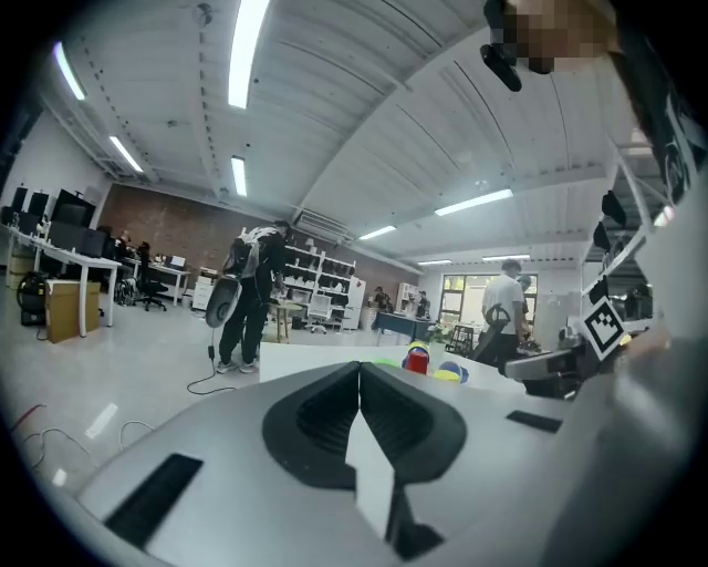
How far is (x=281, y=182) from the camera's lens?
282.2 cm

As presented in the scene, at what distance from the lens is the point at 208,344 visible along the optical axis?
161.9 cm

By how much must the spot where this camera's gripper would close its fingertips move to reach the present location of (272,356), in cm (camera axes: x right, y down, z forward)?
(-23.2, 14.3, 28.8)

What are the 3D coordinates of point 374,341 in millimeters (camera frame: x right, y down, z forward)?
(416, 1379, 3757)

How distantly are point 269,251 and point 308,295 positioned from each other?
2.699 metres

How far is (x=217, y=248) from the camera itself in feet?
10.893

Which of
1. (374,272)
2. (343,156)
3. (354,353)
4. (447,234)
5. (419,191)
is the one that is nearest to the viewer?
(354,353)

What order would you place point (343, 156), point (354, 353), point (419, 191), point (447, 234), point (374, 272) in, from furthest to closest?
point (374, 272), point (447, 234), point (419, 191), point (343, 156), point (354, 353)

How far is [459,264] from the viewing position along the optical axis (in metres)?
4.818

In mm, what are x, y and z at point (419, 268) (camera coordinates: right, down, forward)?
(2086, -463, 5307)

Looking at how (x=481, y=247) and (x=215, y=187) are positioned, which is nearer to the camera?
(x=215, y=187)

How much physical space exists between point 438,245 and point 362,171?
329.4cm

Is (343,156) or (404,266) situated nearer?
(343,156)

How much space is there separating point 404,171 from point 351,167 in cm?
80.9

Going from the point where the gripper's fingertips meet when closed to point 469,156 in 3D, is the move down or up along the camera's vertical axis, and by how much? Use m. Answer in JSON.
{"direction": "up", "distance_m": 1.457}

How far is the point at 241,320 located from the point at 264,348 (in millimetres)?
1283

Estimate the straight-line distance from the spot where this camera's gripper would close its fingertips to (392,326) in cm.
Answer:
251.5

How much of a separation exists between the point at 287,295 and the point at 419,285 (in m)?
4.025

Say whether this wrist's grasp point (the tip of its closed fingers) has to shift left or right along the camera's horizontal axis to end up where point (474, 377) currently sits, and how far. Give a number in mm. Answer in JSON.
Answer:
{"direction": "right", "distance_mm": 394}

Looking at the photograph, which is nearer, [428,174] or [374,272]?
[428,174]

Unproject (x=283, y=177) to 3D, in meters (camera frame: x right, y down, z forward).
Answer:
(-1.363, -1.965, 2.686)

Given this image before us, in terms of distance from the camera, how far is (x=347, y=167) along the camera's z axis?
2.294 meters

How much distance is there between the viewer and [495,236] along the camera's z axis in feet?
10.649

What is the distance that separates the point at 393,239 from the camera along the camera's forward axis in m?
4.769

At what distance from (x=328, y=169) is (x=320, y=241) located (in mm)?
2490

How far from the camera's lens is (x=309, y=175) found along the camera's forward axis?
257.7 centimetres

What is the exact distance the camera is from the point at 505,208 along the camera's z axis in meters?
2.252
